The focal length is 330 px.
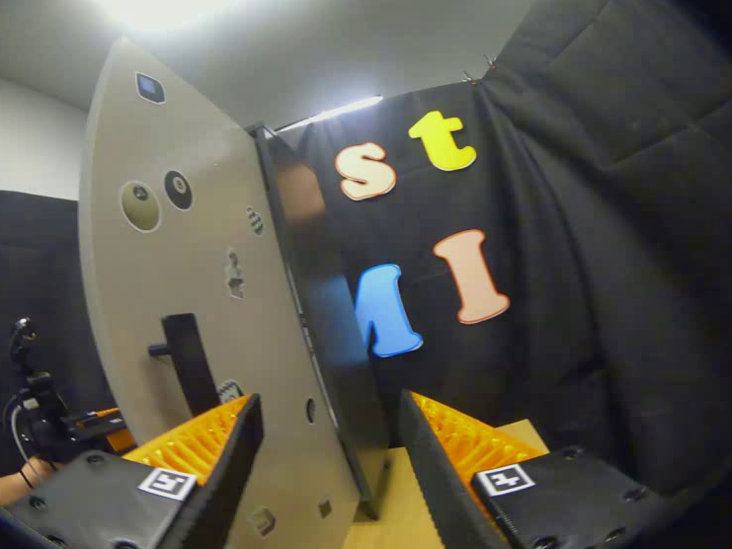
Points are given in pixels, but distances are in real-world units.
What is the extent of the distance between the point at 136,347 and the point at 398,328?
753 millimetres

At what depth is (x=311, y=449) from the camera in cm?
34.2

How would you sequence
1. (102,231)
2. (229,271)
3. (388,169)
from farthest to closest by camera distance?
(388,169) > (229,271) > (102,231)

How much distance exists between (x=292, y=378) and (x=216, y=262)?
0.627 ft

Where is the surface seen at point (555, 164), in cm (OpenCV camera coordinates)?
(54.9, -34.2, 73.1)

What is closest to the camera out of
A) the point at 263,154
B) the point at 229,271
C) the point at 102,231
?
the point at 102,231

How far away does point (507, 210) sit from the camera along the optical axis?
0.857 metres

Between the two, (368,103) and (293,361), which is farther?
(368,103)

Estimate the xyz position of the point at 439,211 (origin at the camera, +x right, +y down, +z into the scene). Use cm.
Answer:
(21.8, -20.6, 89.6)

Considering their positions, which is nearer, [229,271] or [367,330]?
[229,271]

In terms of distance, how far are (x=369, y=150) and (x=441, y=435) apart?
39.56 inches

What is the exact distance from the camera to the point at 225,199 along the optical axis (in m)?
0.331

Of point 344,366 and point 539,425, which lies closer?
point 344,366

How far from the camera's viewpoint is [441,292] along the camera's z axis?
865 millimetres

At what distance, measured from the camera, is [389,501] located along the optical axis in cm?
51.9

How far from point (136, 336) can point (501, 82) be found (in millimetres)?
1210

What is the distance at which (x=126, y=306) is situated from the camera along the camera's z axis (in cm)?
15.6

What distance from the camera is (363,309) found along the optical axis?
0.880 meters

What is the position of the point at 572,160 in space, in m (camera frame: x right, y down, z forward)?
(0.575, -0.339, 0.675)

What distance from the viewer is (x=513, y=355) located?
0.808 m

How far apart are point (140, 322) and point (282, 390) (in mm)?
210

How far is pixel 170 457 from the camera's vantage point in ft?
0.247

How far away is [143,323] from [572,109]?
978 millimetres
